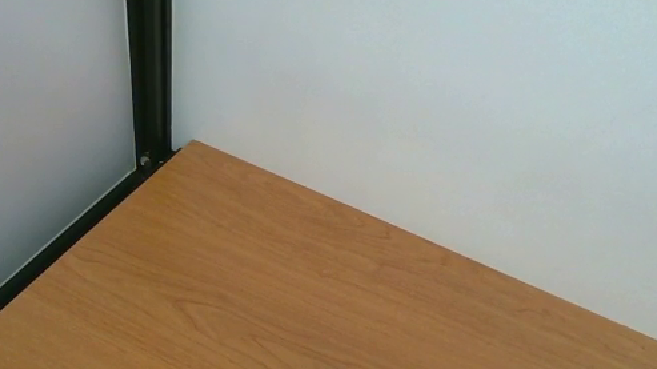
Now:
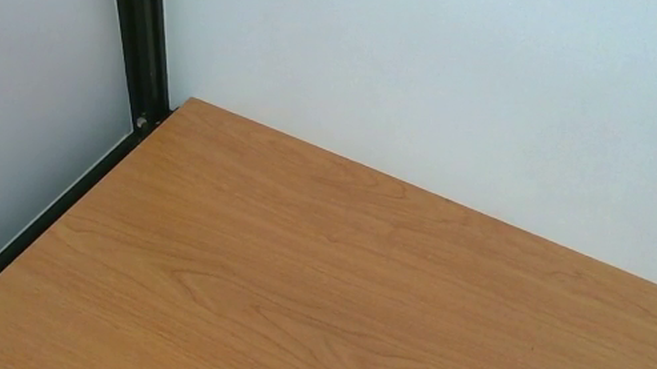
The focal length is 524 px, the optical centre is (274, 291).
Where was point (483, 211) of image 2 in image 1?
[460, 252]
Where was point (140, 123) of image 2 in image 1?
[143, 161]
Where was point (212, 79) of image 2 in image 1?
[213, 124]
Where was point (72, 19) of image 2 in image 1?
[89, 67]
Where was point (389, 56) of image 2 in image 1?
[377, 112]
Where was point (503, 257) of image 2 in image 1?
[478, 295]
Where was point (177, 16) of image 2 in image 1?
[184, 67]
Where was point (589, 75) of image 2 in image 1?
[553, 136]
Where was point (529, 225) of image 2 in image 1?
[502, 266]
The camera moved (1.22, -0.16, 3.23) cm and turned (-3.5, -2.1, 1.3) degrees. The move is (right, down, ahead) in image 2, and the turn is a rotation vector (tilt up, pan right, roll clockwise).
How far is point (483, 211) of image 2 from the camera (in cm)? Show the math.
Same point in image 1: (460, 252)
Lens distortion: small
Without the rotation = (460, 252) rotated by (3.5, 2.1, -1.3) degrees = (482, 214)
Shift in y = 214 - 211 = 3 px, too small to triangulate
Depth by eye ~ 47.3 cm
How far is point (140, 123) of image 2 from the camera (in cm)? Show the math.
Same point in image 1: (143, 161)
Lens distortion: small
Without the rotation = (143, 161) rotated by (3.5, 2.1, -1.3) degrees = (158, 131)
Shift in x = 158 - 140 = 18 px
Pixels from centre = 158 - 274 = -116 px
Depth = (focal length * move right - pixels from centre * move ahead) / shift = (524 * 1.22 - (-116) * 3.23) / 18 = (639.28 - (-374.68)) / 18 = 1013.96 / 18 = 56.3 cm
